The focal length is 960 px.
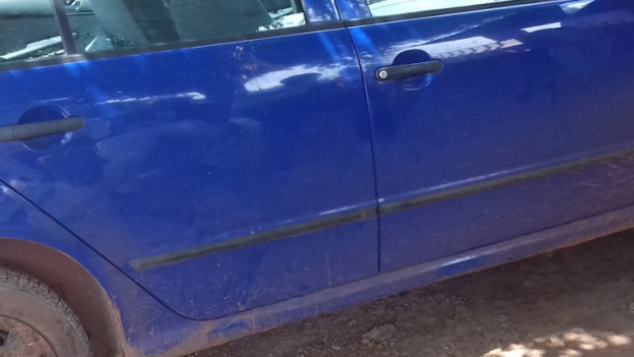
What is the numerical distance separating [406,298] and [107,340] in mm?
1402

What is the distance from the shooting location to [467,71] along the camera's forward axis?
118 inches

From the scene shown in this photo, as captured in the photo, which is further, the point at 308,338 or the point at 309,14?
the point at 308,338

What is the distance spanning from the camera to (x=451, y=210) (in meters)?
3.10

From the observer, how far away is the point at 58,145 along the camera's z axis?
245 centimetres

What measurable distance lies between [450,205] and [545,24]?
25.9 inches

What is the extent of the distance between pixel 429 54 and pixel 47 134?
118 cm

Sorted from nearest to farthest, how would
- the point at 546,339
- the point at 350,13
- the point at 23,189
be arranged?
the point at 23,189, the point at 350,13, the point at 546,339

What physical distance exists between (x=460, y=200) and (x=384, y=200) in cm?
29

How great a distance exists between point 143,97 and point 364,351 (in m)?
1.38

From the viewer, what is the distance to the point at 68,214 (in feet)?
8.19

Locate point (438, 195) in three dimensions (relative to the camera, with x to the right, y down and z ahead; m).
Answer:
(0.37, 0.05, 3.05)

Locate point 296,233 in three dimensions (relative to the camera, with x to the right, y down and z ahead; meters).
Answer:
(-0.06, 0.16, 2.85)

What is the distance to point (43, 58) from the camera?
2497 millimetres

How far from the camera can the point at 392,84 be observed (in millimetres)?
2875

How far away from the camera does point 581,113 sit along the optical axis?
3245mm

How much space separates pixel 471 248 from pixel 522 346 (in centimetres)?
46

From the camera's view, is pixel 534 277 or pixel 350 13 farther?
pixel 534 277

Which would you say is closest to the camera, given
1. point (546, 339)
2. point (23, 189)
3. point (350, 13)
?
point (23, 189)

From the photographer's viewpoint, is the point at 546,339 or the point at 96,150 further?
the point at 546,339

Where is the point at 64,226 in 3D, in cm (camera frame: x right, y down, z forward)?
(-67, 13, 250)

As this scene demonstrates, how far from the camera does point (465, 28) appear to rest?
300cm

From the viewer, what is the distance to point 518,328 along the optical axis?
3.56m
